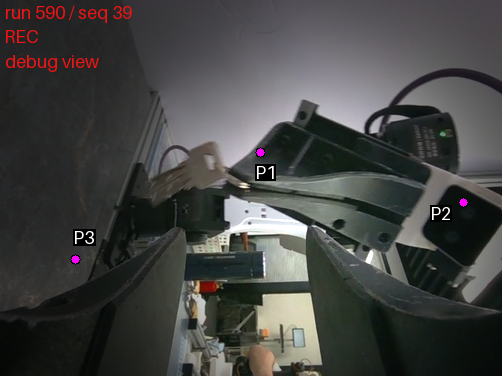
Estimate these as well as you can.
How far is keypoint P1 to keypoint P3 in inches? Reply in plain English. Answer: Keypoint P1 and keypoint P3 sit about 11.6 inches from each other.
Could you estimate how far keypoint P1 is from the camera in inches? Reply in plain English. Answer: The camera is separated from keypoint P1 by 7.8 inches.
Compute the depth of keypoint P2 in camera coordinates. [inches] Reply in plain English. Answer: From the viewpoint of this photo, keypoint P2 is 8.5 inches away.
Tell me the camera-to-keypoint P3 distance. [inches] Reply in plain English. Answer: Keypoint P3 is at a depth of 15.1 inches.
